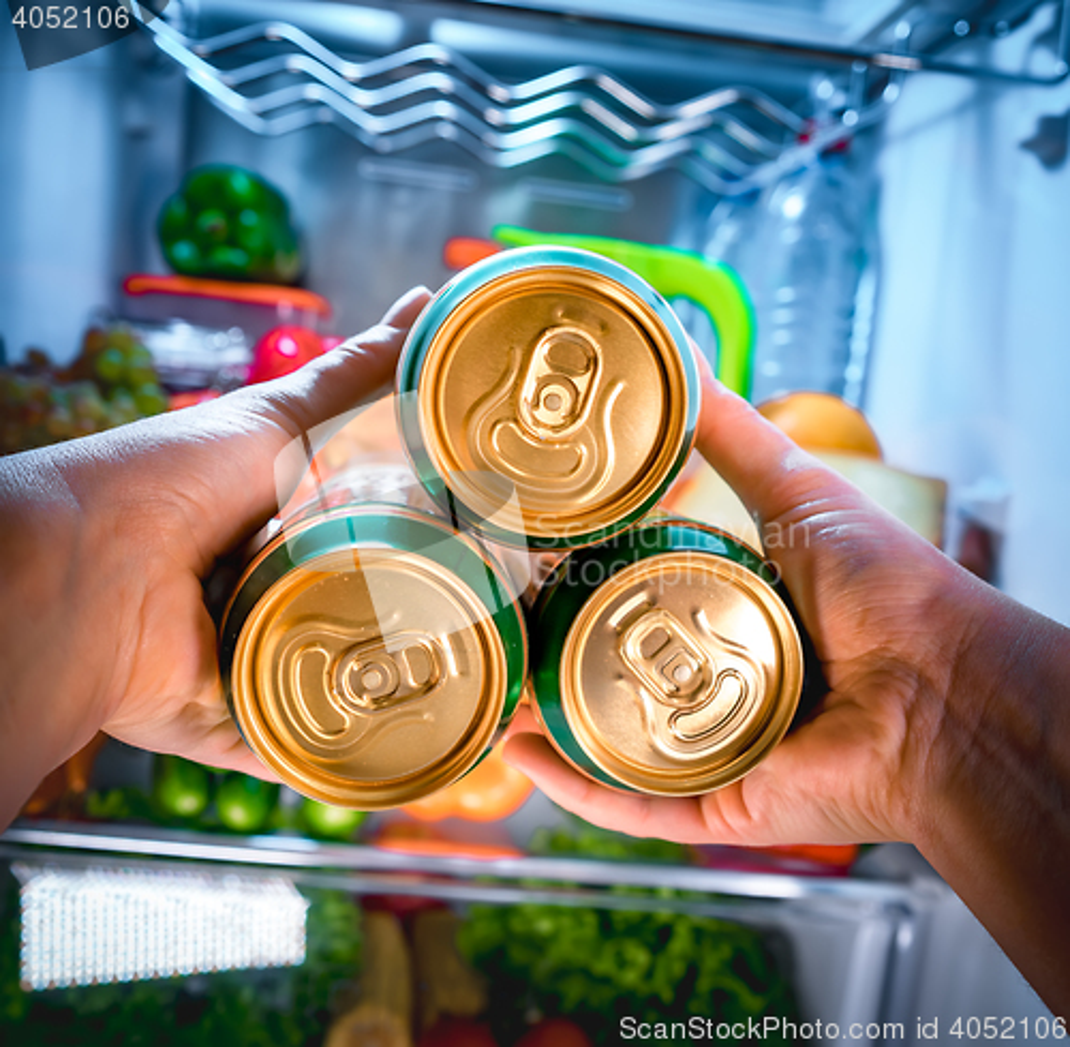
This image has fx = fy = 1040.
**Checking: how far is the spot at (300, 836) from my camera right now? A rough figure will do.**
around 595 millimeters

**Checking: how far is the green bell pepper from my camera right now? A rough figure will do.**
around 592 millimeters

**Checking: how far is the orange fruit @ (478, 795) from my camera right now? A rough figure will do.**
around 603 millimeters

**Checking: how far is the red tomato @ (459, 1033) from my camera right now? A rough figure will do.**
around 614 millimeters

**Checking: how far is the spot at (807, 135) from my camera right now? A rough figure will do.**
around 617 millimeters

